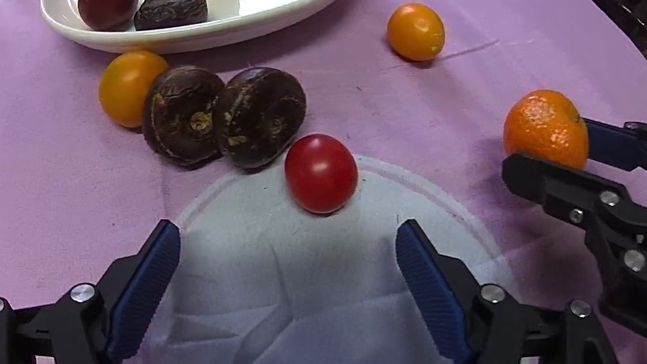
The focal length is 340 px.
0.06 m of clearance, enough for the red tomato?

Yes

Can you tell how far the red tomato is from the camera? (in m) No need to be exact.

0.12 m

